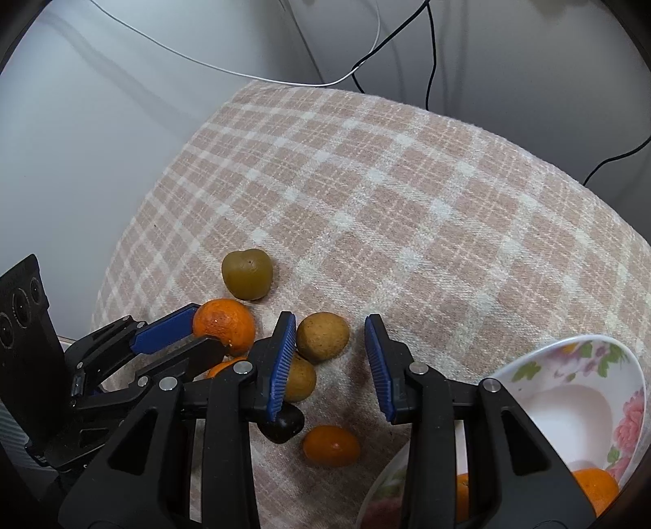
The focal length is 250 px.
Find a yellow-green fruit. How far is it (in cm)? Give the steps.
Position in the image: (246, 273)
Edge pixels: (244, 250), (252, 301)
Size in the image = √((252 - 244)² + (301 - 250)²) = 52 px
Real size ≈ 3.1 cm
Depth = focal length · real size / size in the image = 250 · 3.1 / 52 = 14.9 cm
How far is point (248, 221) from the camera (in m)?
0.182
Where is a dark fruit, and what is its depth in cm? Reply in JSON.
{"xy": [285, 423], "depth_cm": 10.7}
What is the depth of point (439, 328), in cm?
11.8
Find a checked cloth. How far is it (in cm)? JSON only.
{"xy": [406, 204], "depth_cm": 14.7}
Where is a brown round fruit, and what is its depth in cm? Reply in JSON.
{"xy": [324, 335], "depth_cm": 11.8}
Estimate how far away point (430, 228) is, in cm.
13.7
